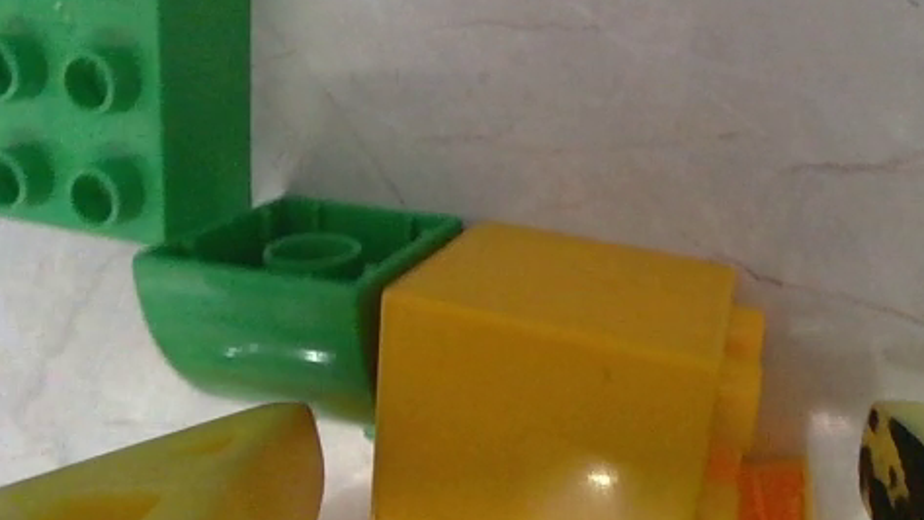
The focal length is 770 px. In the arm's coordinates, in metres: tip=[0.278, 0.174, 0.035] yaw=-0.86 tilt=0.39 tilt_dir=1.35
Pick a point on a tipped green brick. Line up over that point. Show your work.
Tipped green brick: at (286, 298)
Going straight down, the gripper lands at: (589, 442)
Error right in the image ≈ -0.036 m
Error up in the image ≈ 0.018 m
Image right, in the arm's axes = (cos(yaw), sin(yaw)) = (cos(-0.86), sin(-0.86)) = (0.652, -0.758)
Image up, in the arm's axes = (-sin(yaw), cos(yaw)) = (0.758, 0.652)
Move = error right × image right + error up × image up = -0.036 × (0.652, -0.758) + 0.018 × (0.758, 0.652) = (-0.010, 0.039) m
New position = tip + move = (0.278, 0.174) + (-0.010, 0.039) = (0.268, 0.213) m
Length of the move = √((-0.010)² + 0.039²) = 0.040 m
Already lined up (within 0.02 m)? 0.040 ≥ 0.02, so no
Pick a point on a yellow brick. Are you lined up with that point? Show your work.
Yellow brick: at (547, 403)
Going straight down, the gripper lands at: (589, 442)
Error right in the image ≈ -0.003 m
Error up in the image ≈ 0.008 m
Image right, in the arm's axes = (cos(yaw), sin(yaw)) = (cos(-0.86), sin(-0.86)) = (0.652, -0.758)
Image up, in the arm's axes = (-sin(yaw), cos(yaw)) = (0.758, 0.652)
Move = error right × image right + error up × image up = -0.003 × (0.652, -0.758) + 0.008 × (0.758, 0.652) = (0.004, 0.007) m
New position = tip + move = (0.278, 0.174) + (0.004, 0.007) = (0.282, 0.181) m
Length of the move = √(0.004² + 0.007²) = 0.008 m
Lined up (within 0.02 m)? 0.008 < 0.02, so yes
